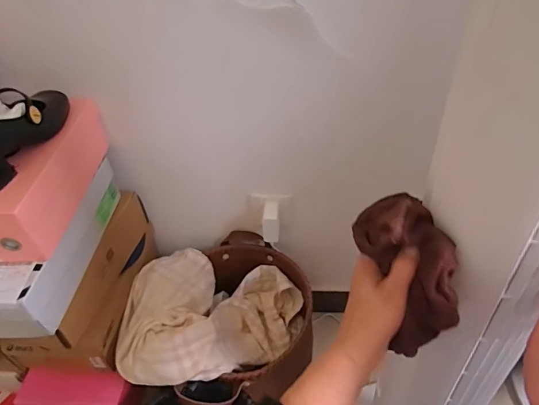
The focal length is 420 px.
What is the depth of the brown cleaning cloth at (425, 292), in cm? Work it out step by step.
Opposite edges: (388, 195), (435, 338)
Physical size ≈ 13.7 cm
Size in the image = √((435 - 388)² + (338 - 195)²) = 151 px
Depth = focal length × physical size / size in the image = 420 × 13.7 / 151 = 38.1 cm
